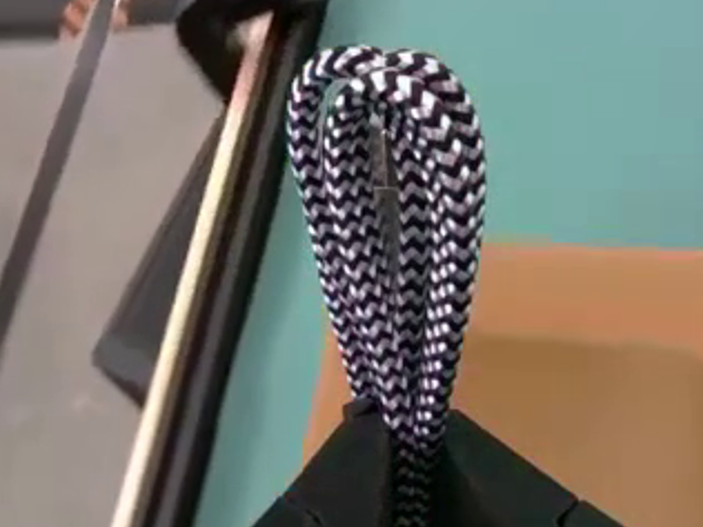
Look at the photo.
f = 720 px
depth of pixel x=601, y=505
In centimetres, please. Answer in a sentence. -> The camera's distance to pixel x=601, y=505 comes out to 23.5 centimetres.
Determine whether pixel x=34, y=212 is located at a distance greater than 90 centimetres from the camera. Return a boolean. -> True
farther from camera: pixel x=276, y=143 or pixel x=94, y=116? Answer in a sentence. -> Checking pixel x=276, y=143 against pixel x=94, y=116, the farther from the camera turns out to be pixel x=94, y=116.
Find the depth of pixel x=679, y=145. In centimetres, please. Answer in a sentence. -> In camera coordinates, pixel x=679, y=145 has a depth of 27.5 centimetres.
Say the depth of pixel x=555, y=448. In centimetres, please. Answer in a sentence. -> Along the camera's viewing axis, pixel x=555, y=448 is 24.7 centimetres out.
the depth at pixel x=85, y=323 in centimetres? Answer in a sentence. -> From the lens, pixel x=85, y=323 is about 146.5 centimetres away.
